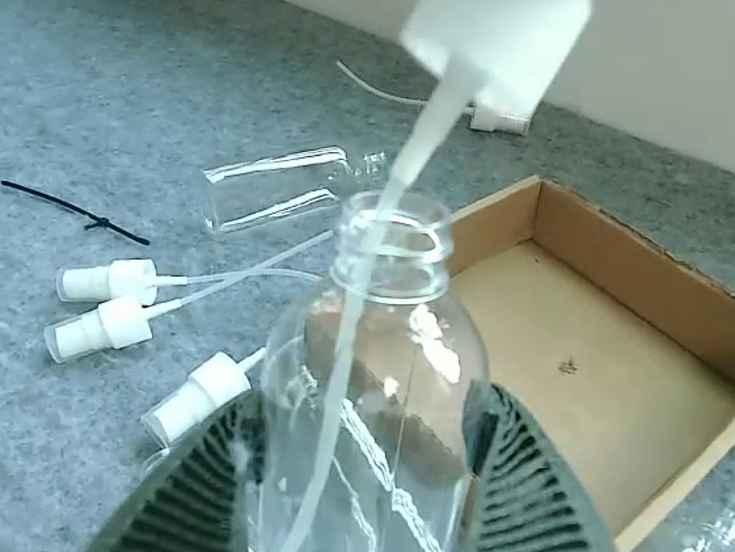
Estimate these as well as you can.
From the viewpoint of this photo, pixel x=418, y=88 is 47.3 centimetres away.
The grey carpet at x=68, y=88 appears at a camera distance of 44.2 centimetres.
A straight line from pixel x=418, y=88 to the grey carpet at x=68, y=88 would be 26.1 centimetres long.
